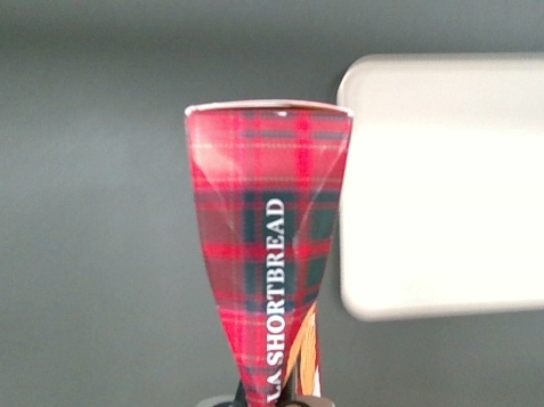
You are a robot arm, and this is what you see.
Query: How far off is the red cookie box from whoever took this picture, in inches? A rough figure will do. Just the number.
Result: 4
